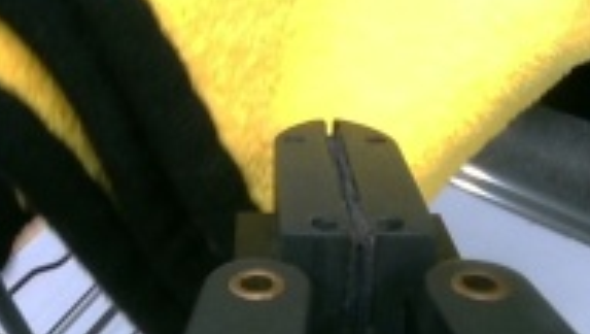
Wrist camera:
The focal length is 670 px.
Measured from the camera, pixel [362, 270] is 80 mm away.
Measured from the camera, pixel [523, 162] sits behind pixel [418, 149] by 1115 mm.
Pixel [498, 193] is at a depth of 475 mm.
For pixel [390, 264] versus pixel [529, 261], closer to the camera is pixel [390, 264].
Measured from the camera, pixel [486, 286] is 71 mm away.
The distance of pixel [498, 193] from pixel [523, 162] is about 822 mm.
